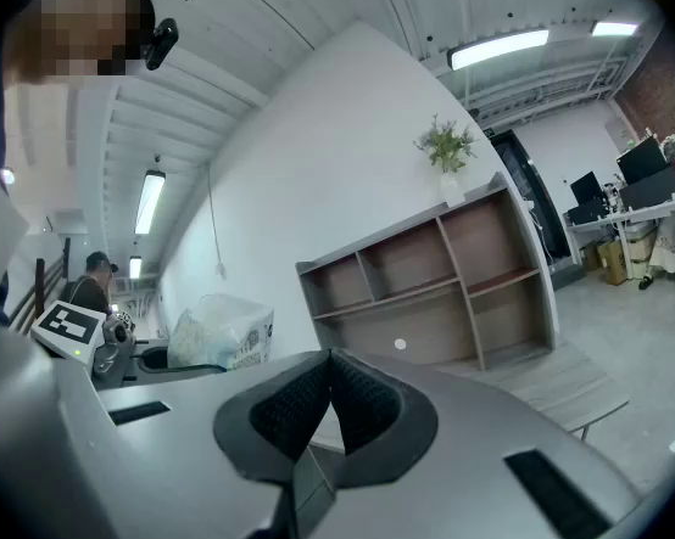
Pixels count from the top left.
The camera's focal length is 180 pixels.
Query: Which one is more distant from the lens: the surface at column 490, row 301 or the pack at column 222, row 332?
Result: surface at column 490, row 301
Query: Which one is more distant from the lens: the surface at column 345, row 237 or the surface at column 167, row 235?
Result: surface at column 167, row 235
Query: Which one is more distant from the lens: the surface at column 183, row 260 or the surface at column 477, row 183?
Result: surface at column 183, row 260
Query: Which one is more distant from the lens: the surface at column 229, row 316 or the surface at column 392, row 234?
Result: surface at column 392, row 234
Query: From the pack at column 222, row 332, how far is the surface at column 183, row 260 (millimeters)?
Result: 2871
